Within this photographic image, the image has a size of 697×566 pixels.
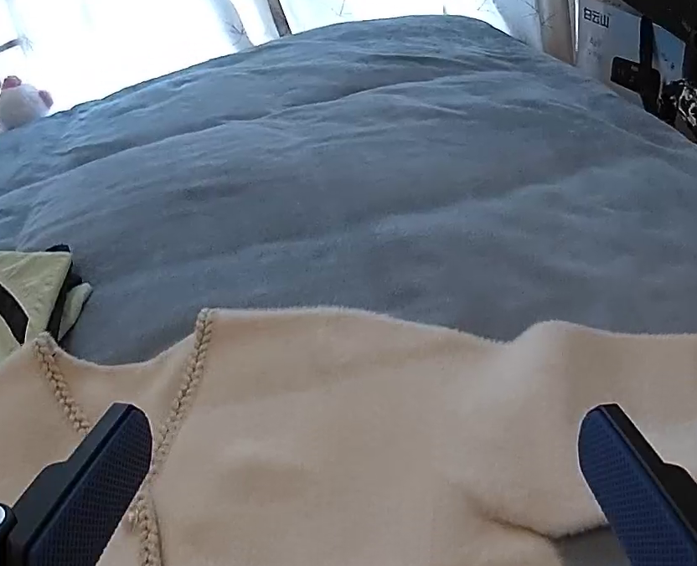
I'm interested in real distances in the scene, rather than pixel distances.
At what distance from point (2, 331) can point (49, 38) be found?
934 mm

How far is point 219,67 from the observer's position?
1042mm

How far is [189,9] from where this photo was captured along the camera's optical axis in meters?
1.047

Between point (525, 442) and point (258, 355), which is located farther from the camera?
point (258, 355)

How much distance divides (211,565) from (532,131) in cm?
64.1

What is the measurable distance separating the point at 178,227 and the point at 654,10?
1.011 metres

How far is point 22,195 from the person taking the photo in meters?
0.750

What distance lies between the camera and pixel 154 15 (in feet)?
3.411

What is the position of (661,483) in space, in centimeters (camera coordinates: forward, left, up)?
(7.5, -5.6, -3.6)

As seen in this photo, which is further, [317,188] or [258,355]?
[317,188]

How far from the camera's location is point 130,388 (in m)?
0.438

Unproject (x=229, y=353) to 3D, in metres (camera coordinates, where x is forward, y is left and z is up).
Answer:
(0.447, 0.105, -0.063)

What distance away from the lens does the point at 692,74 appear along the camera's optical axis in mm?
847

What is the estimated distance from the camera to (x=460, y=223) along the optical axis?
0.546 meters

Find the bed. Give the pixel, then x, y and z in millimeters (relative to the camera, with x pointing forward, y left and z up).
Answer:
(363, 166), at (648, -19, 149)

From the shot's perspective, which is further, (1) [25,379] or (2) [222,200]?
(2) [222,200]

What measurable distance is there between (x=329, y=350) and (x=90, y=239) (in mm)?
381

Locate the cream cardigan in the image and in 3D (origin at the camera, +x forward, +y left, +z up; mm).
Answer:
[329, 534], at (315, 13, -168)

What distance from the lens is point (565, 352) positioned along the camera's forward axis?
1.235ft
